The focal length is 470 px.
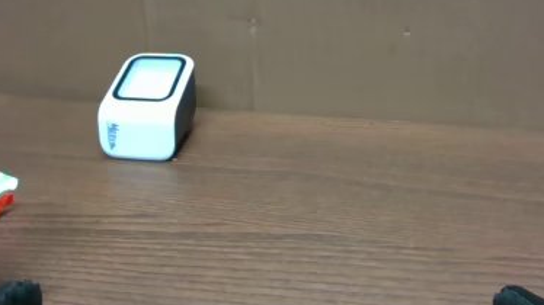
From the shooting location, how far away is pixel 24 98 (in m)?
0.716

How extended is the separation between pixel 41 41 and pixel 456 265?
0.629 m

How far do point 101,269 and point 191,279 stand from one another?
0.243 feet

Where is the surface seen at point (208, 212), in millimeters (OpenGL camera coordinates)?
(-59, -56, -440)

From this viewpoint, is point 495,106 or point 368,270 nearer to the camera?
point 368,270

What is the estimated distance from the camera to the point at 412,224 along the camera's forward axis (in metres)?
0.420

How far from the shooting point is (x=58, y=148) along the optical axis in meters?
0.558

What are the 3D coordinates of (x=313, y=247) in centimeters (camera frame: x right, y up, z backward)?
(3.4, -7.8, -39.3)

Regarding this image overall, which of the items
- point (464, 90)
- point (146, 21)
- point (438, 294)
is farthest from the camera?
point (146, 21)

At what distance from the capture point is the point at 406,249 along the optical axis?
390 millimetres

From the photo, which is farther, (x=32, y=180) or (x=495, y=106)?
(x=495, y=106)

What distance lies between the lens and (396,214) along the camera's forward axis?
43.4cm

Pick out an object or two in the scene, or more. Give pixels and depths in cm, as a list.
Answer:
- small white boxy scanner (150, 105): 51.2 cm
- brown wooden table (389, 254): 38.3 cm

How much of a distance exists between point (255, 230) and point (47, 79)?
0.478 metres

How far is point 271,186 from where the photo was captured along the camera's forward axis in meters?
0.477

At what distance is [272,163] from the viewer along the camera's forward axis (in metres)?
0.521

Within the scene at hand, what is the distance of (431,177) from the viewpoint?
0.488 metres

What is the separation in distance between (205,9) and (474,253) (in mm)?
428
